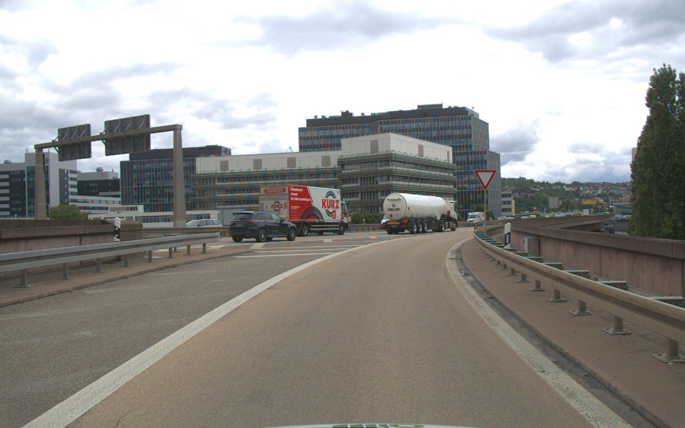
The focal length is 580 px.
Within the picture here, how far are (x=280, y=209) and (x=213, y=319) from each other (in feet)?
101

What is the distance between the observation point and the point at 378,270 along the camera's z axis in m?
15.8

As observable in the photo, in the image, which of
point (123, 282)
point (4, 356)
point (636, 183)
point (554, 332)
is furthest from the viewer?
point (636, 183)

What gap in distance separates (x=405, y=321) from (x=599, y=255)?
4.63 meters

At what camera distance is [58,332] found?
7.38 meters

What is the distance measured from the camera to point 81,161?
43.3 metres

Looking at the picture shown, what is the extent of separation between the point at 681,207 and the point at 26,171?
54.6 metres

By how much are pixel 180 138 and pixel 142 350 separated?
3327cm

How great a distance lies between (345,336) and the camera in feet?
24.1

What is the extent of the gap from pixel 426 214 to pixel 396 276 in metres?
38.6

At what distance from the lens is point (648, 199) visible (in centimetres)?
5411

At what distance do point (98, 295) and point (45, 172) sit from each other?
39.6 meters

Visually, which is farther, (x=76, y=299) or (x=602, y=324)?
(x=76, y=299)

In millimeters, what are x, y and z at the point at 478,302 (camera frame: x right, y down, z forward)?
(2351, 1582, 10411)

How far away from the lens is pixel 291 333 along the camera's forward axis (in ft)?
24.5

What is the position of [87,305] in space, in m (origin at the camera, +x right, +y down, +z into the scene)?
(-4.29, 1.49, 9.49)

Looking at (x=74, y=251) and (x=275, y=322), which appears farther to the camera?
(x=74, y=251)

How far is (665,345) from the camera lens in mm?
6361

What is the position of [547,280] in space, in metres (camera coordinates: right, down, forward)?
(3.21, 1.08, 9.29)

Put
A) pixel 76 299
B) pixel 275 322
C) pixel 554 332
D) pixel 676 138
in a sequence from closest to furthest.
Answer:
pixel 554 332, pixel 275 322, pixel 76 299, pixel 676 138

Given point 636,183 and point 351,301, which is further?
point 636,183

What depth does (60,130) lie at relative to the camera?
44.2 m

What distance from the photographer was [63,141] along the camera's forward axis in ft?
142
